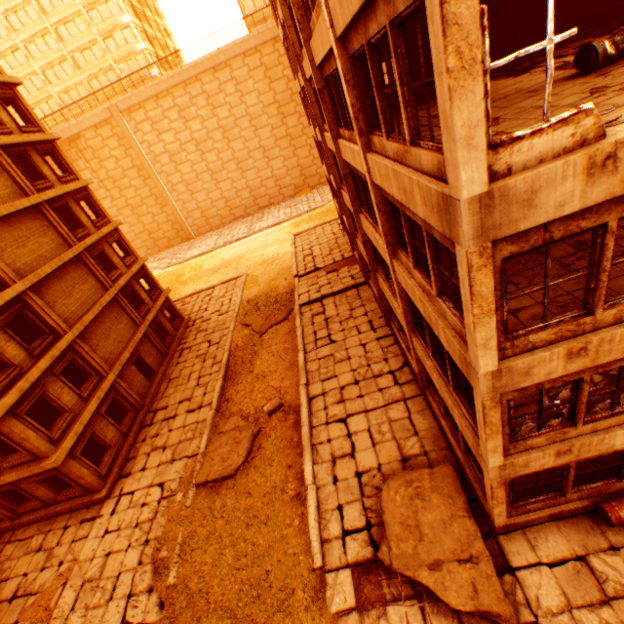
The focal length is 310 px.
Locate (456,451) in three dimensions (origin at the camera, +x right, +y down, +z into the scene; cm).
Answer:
(474, 458, 1022)

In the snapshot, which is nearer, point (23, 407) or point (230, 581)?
point (230, 581)

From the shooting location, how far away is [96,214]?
22.0 meters

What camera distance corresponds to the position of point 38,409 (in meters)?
17.4

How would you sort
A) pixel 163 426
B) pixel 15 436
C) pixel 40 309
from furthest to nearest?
pixel 163 426
pixel 40 309
pixel 15 436

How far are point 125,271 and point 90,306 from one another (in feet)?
15.9

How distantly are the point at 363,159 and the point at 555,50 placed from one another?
32.0 ft

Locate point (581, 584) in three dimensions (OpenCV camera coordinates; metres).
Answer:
(6.29, 6.36, 7.28)

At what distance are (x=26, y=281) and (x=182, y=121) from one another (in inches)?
1373

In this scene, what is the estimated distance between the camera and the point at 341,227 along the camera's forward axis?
3148cm

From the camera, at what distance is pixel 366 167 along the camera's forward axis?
7945 millimetres

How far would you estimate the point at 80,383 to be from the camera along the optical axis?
58.7 feet

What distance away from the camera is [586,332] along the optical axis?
5.06 metres

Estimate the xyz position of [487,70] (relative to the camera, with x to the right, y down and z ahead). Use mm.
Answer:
(1775, -2434, 3146)

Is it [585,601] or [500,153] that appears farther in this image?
[585,601]

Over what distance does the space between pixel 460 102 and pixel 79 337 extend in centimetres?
1975

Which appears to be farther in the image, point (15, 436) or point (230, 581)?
point (15, 436)

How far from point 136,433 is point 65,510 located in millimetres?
4266

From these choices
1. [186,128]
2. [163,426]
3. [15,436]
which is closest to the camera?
[15,436]

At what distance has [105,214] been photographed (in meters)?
22.4

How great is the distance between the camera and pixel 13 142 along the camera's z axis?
16641mm

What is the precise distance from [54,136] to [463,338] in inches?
1034

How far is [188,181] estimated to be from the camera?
44.4 meters
